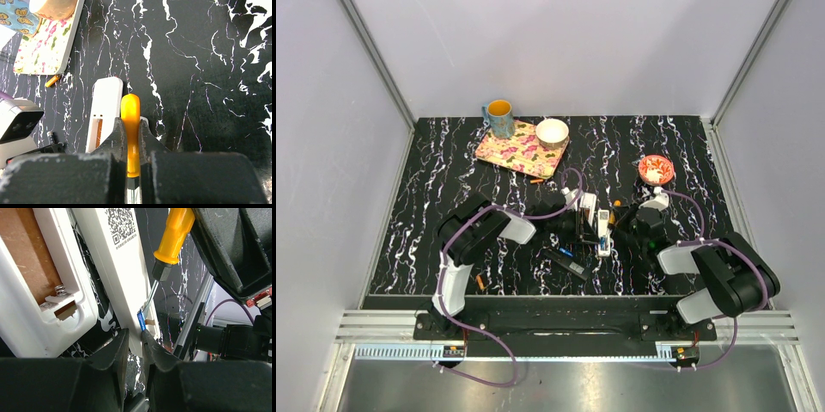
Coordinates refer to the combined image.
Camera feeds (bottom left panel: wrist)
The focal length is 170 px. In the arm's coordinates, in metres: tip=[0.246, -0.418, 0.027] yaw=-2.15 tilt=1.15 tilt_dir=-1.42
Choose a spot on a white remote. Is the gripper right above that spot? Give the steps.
White remote: pixel (115, 259)
Going straight down, the gripper lands at: (134, 333)
Error right in the picture ≈ -0.037 m
Error up in the picture ≈ 0.061 m
Picture right, in the arm's axes = (cos(yaw), sin(yaw)) = (cos(-2.15), sin(-2.15)) = (-0.547, -0.837)
Picture up, in the arm's axes = (-sin(yaw), cos(yaw)) = (0.837, -0.547)
Move = error right × picture right + error up × picture up = -0.037 × (-0.547, -0.837) + 0.061 × (0.837, -0.547) = (0.071, -0.002) m
Target = tip + move = (0.246, -0.418) + (0.071, -0.002) = (0.317, -0.420) m
Distance to move = √(0.071² + (-0.002)²) = 0.071 m
Lined up (within 0.02 m)? 0.071 ≥ 0.02, so no
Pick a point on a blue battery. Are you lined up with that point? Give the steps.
Blue battery: pixel (140, 321)
Going straight down, the gripper lands at: (134, 333)
Error right in the picture ≈ -0.004 m
Error up in the picture ≈ 0.013 m
Picture right, in the arm's axes = (cos(yaw), sin(yaw)) = (cos(-2.15), sin(-2.15)) = (-0.547, -0.837)
Picture up, in the arm's axes = (-sin(yaw), cos(yaw)) = (0.837, -0.547)
Move = error right × picture right + error up × picture up = -0.004 × (-0.547, -0.837) + 0.013 × (0.837, -0.547) = (0.013, -0.004) m
Target = tip + move = (0.246, -0.418) + (0.013, -0.004) = (0.259, -0.422) m
Distance to move = √(0.013² + (-0.004)²) = 0.014 m
Lined up (within 0.02 m)? 0.014 < 0.02, so yes
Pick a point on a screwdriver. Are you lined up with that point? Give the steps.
Screwdriver: pixel (174, 233)
Going straight down, the gripper lands at: (134, 333)
Error right in the picture ≈ -0.010 m, ignoring height (the point only appears right of the landing spot because of the viewpoint)
Error up in the picture ≈ 0.078 m
Picture right, in the arm's axes = (cos(yaw), sin(yaw)) = (cos(-2.15), sin(-2.15)) = (-0.547, -0.837)
Picture up, in the arm's axes = (-sin(yaw), cos(yaw)) = (0.837, -0.547)
Move = error right × picture right + error up × picture up = -0.010 × (-0.547, -0.837) + 0.078 × (0.837, -0.547) = (0.071, -0.034) m
Target = tip + move = (0.246, -0.418) + (0.071, -0.034) = (0.317, -0.452) m
Distance to move = √(0.071² + (-0.034)²) = 0.079 m
Lined up (within 0.02 m)? 0.079 ≥ 0.02, so no
